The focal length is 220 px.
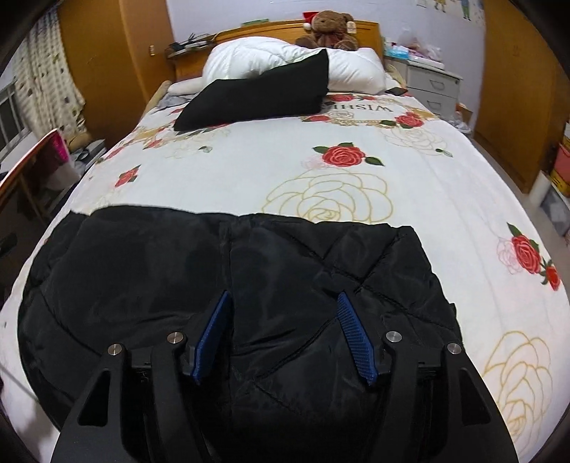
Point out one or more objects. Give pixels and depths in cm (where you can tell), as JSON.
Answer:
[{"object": "white duvet", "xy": [249, 57], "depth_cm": 69.3}, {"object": "folded black garment", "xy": [257, 95], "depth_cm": 56.1}, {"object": "black padded jacket", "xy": [221, 270]}, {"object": "bed", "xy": [409, 185], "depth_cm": 31.9}]

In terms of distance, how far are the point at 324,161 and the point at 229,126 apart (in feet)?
1.191

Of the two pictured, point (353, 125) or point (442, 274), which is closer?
point (442, 274)

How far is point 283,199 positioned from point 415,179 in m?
0.238

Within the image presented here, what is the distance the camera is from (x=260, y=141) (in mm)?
483

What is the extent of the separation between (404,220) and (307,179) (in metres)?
0.171

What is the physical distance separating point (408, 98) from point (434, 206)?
0.784 metres

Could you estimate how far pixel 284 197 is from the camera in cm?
33.1

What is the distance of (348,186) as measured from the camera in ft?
1.094

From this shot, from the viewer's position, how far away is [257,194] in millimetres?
345

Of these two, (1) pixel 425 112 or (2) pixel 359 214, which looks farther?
(1) pixel 425 112

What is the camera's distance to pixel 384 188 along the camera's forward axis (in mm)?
320

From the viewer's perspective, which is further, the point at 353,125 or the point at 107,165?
the point at 107,165

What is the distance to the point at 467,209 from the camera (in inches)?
10.55

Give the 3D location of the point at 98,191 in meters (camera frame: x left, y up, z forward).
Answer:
(0.590, 0.151, 0.498)

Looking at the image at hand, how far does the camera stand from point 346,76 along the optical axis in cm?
69.0

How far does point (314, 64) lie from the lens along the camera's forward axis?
0.529 meters

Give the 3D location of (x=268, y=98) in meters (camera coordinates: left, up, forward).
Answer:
(0.046, 0.424, 0.561)
